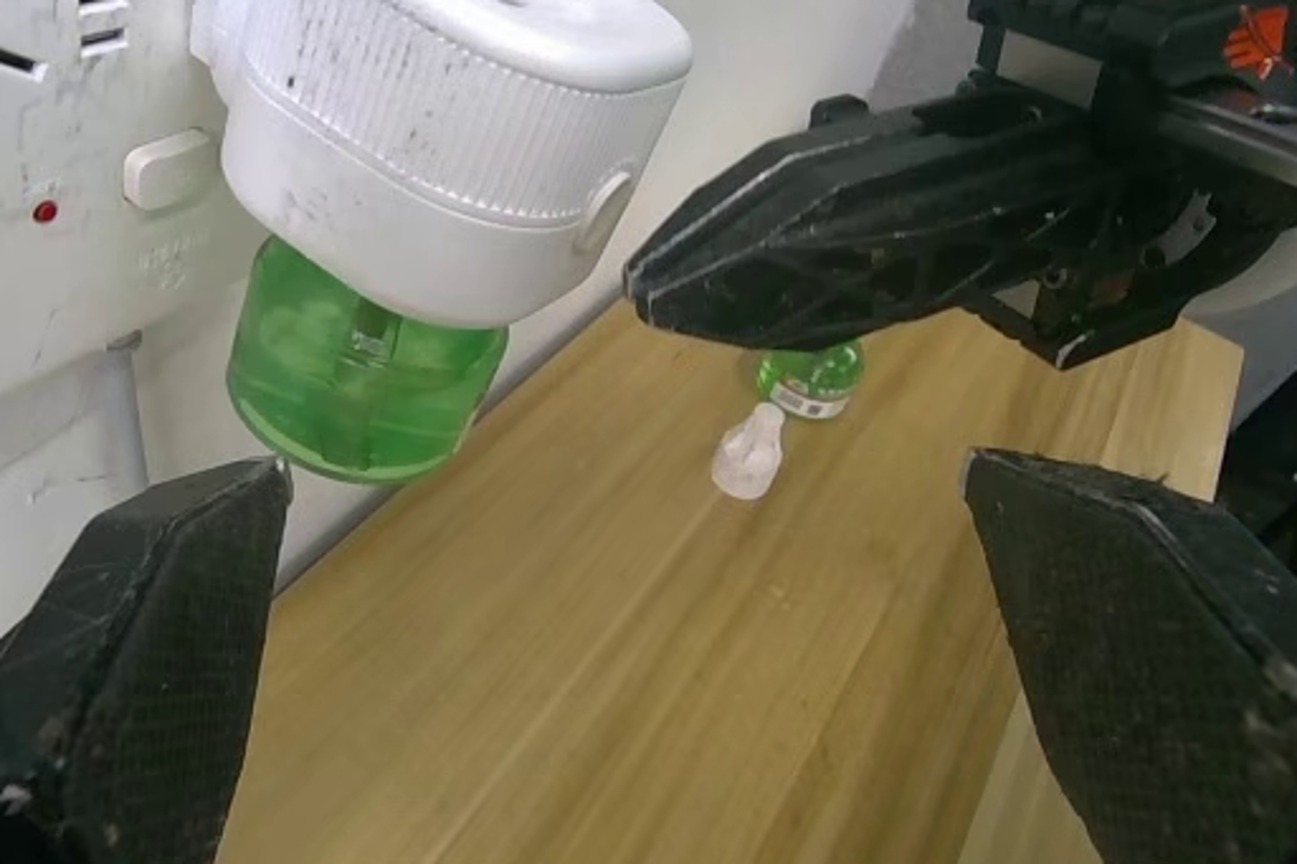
the small white cap located at (748, 449) - width - 2.5 cm.
range to the small white rounded plastic heater located at (452, 95) - 11.3 cm.
the small white cap located at (748, 449) measured length - 4.1 cm.
